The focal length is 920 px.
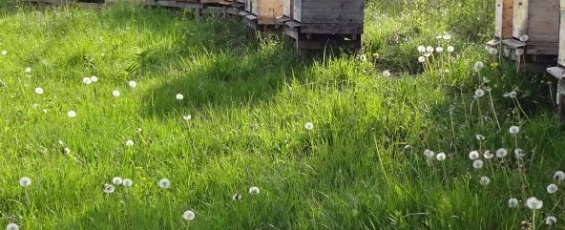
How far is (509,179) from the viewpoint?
16.2 ft

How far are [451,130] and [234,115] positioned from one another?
6.31ft

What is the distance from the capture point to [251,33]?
1220 cm

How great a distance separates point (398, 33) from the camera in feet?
34.4

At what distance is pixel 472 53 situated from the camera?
8.65 metres

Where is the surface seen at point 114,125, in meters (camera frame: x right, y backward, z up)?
(-1.28, -7.23, -0.08)

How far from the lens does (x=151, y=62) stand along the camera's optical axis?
10.4 meters

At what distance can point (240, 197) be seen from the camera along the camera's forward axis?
5348 mm

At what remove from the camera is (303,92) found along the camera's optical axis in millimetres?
7815

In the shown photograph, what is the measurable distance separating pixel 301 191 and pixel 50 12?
387 inches

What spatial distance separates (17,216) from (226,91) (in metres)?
3.37

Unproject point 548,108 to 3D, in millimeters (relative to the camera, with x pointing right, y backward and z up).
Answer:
(2079, -7051, 49)

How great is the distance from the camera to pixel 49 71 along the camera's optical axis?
999 cm

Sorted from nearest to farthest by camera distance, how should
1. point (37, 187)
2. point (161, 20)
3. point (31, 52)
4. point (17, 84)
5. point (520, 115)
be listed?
point (37, 187) → point (520, 115) → point (17, 84) → point (31, 52) → point (161, 20)

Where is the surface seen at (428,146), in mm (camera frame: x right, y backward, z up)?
(965, -6049, -210)

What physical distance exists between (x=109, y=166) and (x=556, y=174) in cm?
293

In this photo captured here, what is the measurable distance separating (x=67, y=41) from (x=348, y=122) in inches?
232

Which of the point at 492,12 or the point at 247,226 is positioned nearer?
the point at 247,226

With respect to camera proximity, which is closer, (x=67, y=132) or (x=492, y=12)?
(x=67, y=132)

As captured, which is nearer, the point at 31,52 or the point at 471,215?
the point at 471,215

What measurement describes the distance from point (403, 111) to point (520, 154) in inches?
71.7

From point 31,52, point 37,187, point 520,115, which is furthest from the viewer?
point 31,52

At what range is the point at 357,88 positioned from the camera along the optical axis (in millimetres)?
7718
